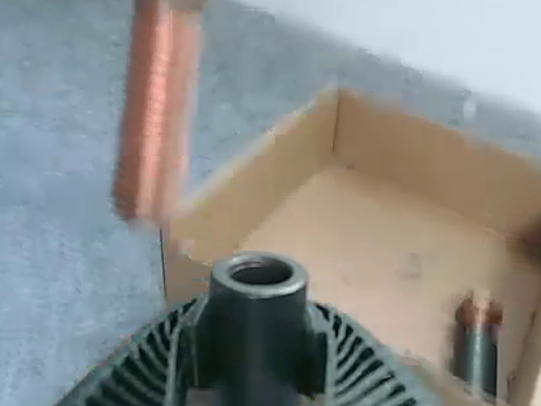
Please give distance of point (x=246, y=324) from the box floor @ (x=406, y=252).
About 0.223 m
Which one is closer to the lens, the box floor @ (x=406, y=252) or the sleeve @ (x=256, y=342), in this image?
The sleeve
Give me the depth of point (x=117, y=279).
About 0.287 m
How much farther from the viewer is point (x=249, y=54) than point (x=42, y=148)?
About 0.126 m
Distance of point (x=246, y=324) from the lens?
About 0.105 m
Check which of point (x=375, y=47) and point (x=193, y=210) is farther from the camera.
Point (x=375, y=47)
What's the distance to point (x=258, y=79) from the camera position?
About 0.460 m
